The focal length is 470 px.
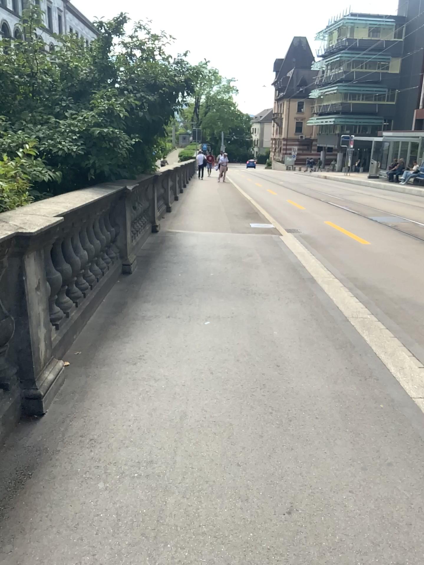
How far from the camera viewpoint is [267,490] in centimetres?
213

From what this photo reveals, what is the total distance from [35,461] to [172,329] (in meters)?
1.88

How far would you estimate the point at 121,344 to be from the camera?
3.65 m

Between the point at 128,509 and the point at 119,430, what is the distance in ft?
1.96

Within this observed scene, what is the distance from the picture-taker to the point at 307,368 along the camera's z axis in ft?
11.2

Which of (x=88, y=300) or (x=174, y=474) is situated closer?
(x=174, y=474)

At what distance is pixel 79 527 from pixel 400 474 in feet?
4.89

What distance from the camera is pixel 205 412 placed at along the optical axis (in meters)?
2.76

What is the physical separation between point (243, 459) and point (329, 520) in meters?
0.51

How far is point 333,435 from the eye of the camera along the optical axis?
2.60 m

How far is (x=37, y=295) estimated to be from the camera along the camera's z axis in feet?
8.52

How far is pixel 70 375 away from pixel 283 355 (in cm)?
156

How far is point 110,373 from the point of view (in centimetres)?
317

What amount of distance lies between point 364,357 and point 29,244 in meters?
2.60

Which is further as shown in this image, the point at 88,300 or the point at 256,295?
the point at 256,295

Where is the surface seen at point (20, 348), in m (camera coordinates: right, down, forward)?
(-1.00, 0.34, 2.45)

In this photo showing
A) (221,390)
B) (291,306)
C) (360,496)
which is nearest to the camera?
(360,496)

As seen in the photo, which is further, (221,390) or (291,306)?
(291,306)

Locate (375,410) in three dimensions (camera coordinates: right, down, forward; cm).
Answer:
(100, 78, 287)

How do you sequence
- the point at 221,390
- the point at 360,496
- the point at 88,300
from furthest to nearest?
the point at 88,300
the point at 221,390
the point at 360,496

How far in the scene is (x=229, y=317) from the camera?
4.28 m

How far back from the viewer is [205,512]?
198cm

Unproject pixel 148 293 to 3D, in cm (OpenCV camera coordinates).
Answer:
(-66, 12, 490)
